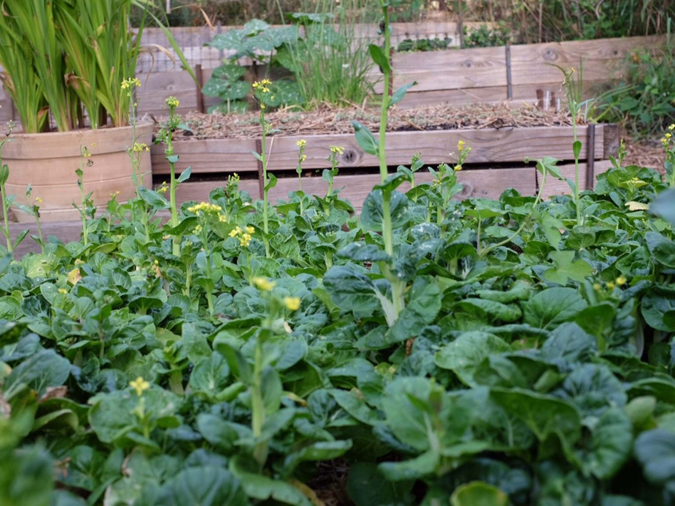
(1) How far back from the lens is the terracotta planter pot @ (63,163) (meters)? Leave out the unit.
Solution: 3.35
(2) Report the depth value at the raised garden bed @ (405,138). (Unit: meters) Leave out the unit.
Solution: 3.63
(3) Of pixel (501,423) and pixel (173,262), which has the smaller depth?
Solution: pixel (501,423)
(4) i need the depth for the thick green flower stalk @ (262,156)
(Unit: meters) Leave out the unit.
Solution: 2.81
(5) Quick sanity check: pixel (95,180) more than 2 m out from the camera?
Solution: Yes
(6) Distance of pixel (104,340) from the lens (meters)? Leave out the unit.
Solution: 2.28
